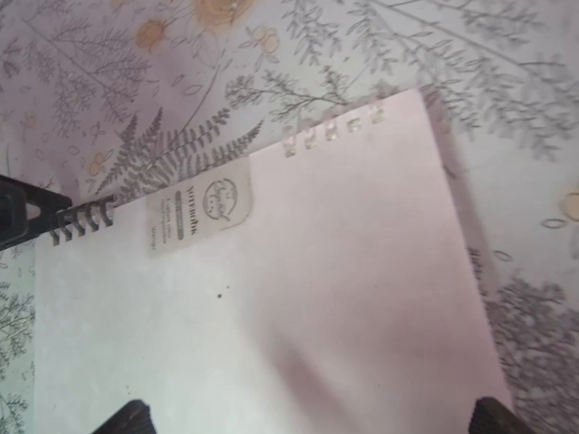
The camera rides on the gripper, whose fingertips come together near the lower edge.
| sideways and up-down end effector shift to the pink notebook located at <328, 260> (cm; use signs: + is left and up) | (-0.7, 1.6) |
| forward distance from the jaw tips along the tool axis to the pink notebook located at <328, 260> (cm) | 5.8 |
